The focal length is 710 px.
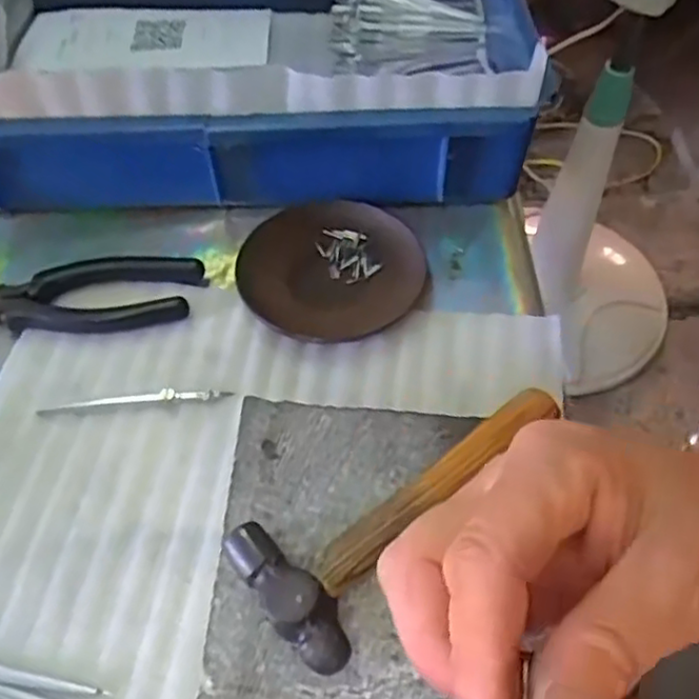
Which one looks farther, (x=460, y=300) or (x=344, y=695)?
(x=460, y=300)

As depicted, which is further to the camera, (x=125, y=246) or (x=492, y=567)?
(x=125, y=246)

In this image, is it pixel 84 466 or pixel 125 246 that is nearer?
pixel 84 466

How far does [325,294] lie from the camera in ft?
1.465

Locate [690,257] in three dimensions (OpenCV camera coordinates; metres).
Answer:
(0.571, -0.155, 1.191)

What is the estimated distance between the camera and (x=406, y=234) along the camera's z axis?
46.9 centimetres

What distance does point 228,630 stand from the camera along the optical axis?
27.8 centimetres

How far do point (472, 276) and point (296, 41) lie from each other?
31.6 cm

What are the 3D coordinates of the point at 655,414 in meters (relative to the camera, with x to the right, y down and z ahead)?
(0.449, 0.095, 1.042)

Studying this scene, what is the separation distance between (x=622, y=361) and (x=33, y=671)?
964 mm

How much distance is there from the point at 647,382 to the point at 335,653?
94.1cm

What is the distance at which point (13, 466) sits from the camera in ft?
1.252

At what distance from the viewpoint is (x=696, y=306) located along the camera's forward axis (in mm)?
1153

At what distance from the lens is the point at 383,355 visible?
41.6 centimetres

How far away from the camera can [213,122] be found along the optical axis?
43.1 cm

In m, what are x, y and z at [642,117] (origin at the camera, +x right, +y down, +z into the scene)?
(0.604, -0.478, 1.462)

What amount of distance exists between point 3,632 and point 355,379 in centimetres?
21.6

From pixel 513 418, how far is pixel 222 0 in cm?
52.2

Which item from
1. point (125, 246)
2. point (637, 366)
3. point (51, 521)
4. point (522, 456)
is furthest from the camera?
point (637, 366)

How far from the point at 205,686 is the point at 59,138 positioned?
0.330m

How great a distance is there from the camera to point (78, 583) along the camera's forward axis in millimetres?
344

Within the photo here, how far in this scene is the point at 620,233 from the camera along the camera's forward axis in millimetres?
1249

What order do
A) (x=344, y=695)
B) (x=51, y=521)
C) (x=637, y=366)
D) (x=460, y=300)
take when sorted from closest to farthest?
(x=344, y=695) → (x=51, y=521) → (x=460, y=300) → (x=637, y=366)
